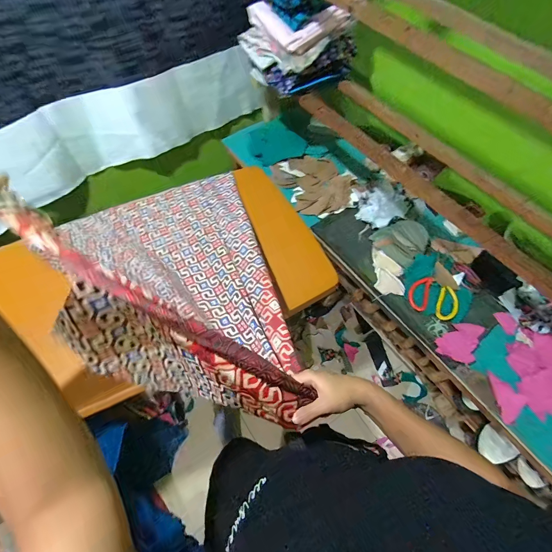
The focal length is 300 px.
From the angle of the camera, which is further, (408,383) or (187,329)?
(408,383)

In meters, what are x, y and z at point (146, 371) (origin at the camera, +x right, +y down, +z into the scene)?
(-0.198, 0.146, 0.460)

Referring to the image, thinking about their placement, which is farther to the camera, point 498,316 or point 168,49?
point 168,49

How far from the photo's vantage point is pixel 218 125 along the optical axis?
45.97 inches

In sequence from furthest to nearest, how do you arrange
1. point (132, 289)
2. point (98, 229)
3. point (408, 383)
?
point (408, 383)
point (98, 229)
point (132, 289)

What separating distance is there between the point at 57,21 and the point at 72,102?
189 mm

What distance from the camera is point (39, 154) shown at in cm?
86.4

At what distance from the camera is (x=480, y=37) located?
0.601 m

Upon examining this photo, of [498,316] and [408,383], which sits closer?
[498,316]

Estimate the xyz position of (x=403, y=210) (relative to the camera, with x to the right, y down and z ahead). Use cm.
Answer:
(40.1, -20.7, 93.6)

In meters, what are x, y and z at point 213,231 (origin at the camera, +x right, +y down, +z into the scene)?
(-0.158, -0.112, 0.768)

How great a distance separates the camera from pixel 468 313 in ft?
2.547

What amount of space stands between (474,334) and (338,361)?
0.673 meters

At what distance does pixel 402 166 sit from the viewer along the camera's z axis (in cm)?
71.4

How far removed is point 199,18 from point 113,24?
0.233 m

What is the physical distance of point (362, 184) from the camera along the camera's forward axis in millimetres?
1047

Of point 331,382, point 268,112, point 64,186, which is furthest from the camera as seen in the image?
point 268,112

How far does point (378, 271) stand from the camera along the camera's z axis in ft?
2.755

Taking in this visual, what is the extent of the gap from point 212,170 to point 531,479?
56.00 inches

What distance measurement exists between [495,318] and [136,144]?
1.234 metres

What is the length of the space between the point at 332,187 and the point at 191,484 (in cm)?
120.4

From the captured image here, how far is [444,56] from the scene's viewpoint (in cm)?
71.7

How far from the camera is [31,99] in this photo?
779mm
